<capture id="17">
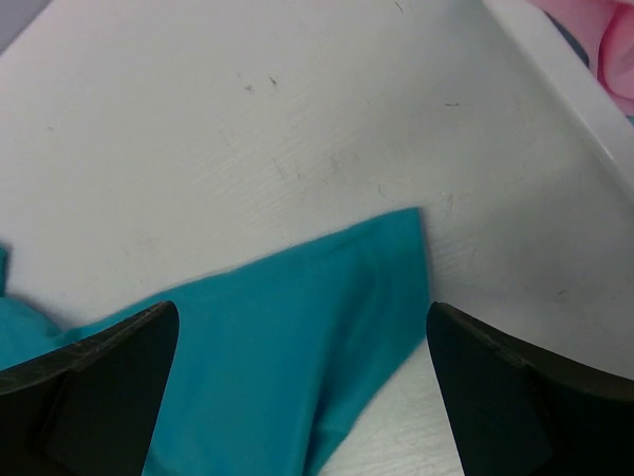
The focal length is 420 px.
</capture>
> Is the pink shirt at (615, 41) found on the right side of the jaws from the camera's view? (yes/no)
yes
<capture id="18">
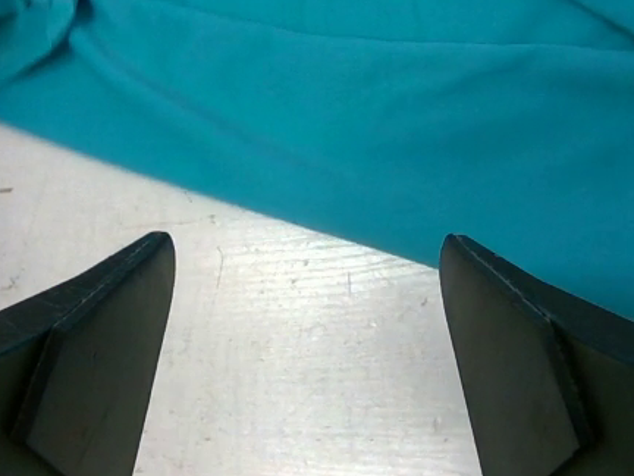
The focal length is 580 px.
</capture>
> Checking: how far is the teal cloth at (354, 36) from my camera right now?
11.4 inches
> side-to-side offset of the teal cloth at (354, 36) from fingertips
right 1.1 inches
